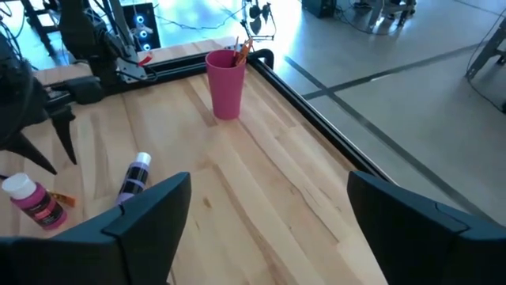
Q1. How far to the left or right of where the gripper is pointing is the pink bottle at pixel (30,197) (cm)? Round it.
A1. 29 cm left.

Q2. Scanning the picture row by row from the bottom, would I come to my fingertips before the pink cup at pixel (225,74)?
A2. Yes.

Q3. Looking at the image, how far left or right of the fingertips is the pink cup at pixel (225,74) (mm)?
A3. Probably 60 mm left.

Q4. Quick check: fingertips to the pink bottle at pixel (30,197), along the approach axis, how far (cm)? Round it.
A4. About 18 cm along the axis.

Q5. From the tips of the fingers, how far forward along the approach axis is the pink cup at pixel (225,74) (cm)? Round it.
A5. Approx. 39 cm.

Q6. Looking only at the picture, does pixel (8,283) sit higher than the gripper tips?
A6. No.

